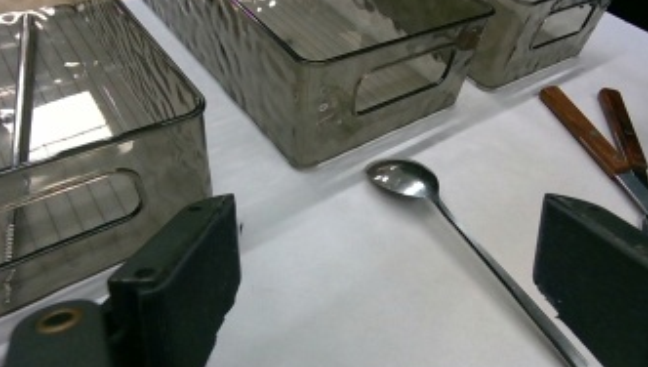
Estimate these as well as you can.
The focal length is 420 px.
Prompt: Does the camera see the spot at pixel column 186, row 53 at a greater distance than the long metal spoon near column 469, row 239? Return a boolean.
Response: true

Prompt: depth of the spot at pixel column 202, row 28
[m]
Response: Approximately 0.294 m.

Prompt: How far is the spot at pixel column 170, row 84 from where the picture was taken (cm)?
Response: Approximately 20.3 cm.

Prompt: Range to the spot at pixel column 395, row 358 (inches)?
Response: The spot at pixel column 395, row 358 sits about 7.4 in away.

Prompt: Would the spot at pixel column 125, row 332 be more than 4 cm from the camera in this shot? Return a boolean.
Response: true

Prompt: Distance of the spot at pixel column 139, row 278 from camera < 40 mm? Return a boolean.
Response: false

